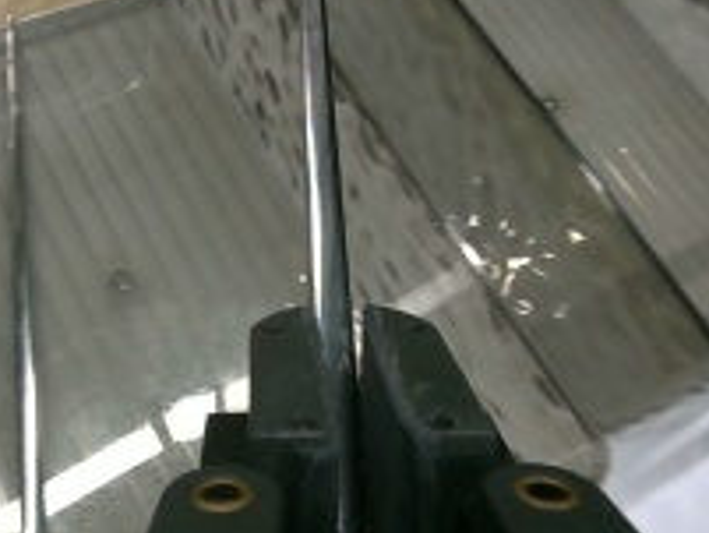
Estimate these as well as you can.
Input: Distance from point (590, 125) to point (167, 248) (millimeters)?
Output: 192 millimeters
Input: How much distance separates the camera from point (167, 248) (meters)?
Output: 0.272 meters
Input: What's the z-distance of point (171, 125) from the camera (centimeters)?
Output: 29.6 centimeters
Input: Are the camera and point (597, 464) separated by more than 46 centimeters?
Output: No
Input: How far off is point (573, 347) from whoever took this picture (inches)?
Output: 10.5 inches
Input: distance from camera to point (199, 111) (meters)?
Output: 0.302 meters
